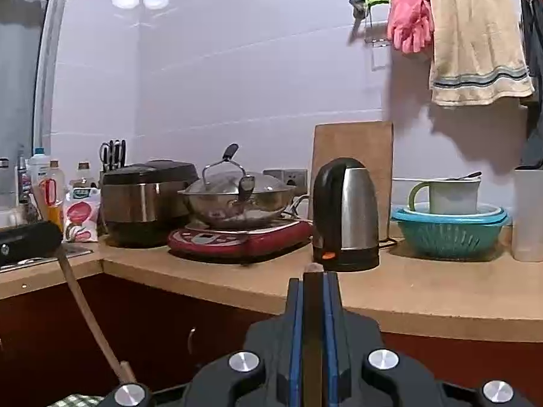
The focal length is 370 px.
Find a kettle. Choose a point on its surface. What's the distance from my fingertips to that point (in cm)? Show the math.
Where the fingertips would meet: at (313, 299), depth ≈ 12.9 cm
Kettle: at (343, 191), depth ≈ 74.3 cm
Forward = object depth - fingertip depth = 74.3 - 12.9 = 61.4 cm
Right of the fingertips ≈ 6.5 cm
Down from the fingertips ≈ -4.9 cm
Distance = sqrt(forward^2 + right^2 + down^2) = sqrt(61.4^2 + 6.5^2 + (-4.9)^2) = 61.9 cm
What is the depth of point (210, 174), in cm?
85.9
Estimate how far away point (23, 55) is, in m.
1.187
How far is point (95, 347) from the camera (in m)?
0.810
